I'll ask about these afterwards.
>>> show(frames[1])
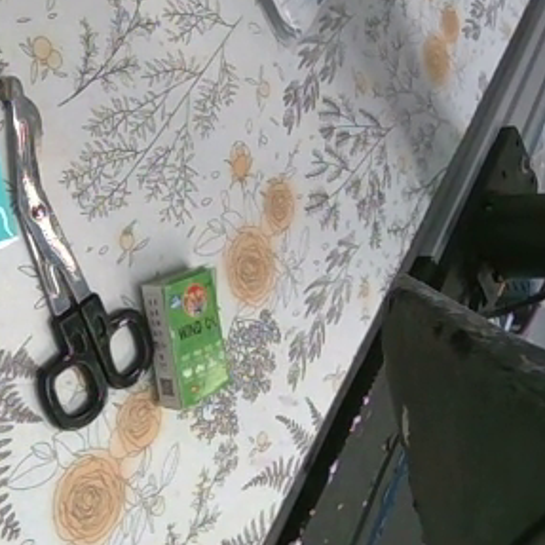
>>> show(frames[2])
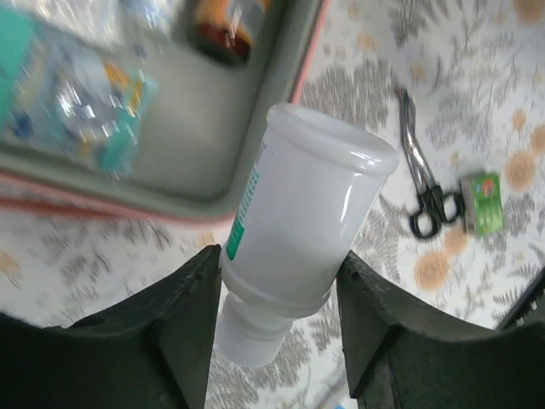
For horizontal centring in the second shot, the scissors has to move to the left.
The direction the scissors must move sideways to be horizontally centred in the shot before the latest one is right.
